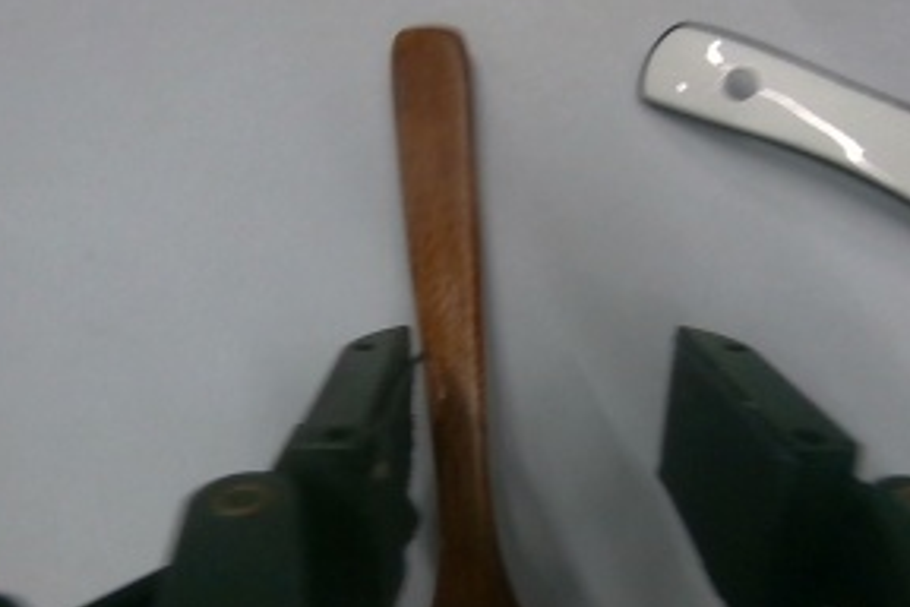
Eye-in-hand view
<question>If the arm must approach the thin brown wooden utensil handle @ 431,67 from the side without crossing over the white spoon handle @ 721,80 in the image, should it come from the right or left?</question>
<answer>left</answer>
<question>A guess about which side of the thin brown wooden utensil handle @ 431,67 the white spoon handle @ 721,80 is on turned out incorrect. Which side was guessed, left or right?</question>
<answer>left</answer>
